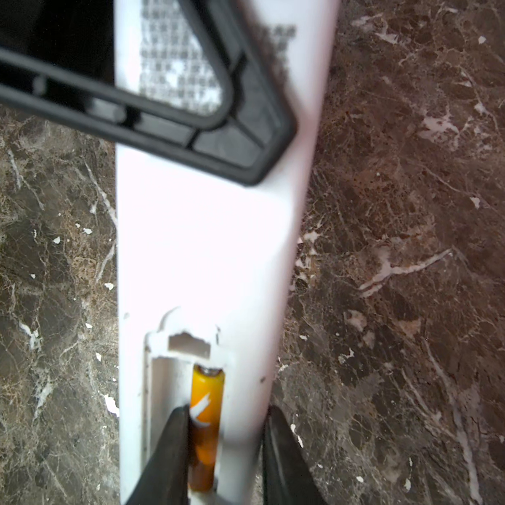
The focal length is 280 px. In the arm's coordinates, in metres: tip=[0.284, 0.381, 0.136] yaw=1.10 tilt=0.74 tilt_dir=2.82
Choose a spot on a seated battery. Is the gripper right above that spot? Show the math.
Seated battery: pixel (206, 406)
Spot straight below the gripper: (219, 424)
Offset right in the picture ≈ -0.002 m
Offset up in the picture ≈ 0.008 m
Picture right, in the arm's axes = (cos(yaw), sin(yaw)) = (cos(1.10), sin(1.10)) = (0.454, 0.891)
Picture up, in the arm's axes = (-sin(yaw), cos(yaw)) = (-0.891, 0.454)
Move = offset right · picture right + offset up · picture up = -0.002 · (0.454, 0.891) + 0.008 · (-0.891, 0.454) = (-0.008, 0.002) m
New position = tip + move = (0.284, 0.381) + (-0.008, 0.002) = (0.276, 0.383) m
Length of the move = √((-0.008)² + 0.002²) = 0.008 m
Lined up (within 0.02 m)? 0.008 < 0.02, so yes
